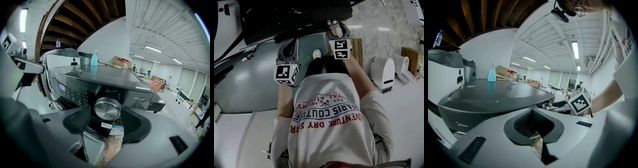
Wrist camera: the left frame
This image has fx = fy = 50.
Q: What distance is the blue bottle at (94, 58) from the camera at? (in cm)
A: Estimated at 51.6 centimeters.
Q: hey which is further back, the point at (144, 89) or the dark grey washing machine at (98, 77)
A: The dark grey washing machine at (98, 77), by depth.
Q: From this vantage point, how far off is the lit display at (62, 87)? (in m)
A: Close to 0.151 meters.
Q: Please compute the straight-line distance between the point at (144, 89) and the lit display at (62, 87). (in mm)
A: Somewhere around 249 millimeters.
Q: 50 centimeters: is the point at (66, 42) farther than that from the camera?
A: Yep
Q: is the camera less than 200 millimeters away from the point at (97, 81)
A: Yep
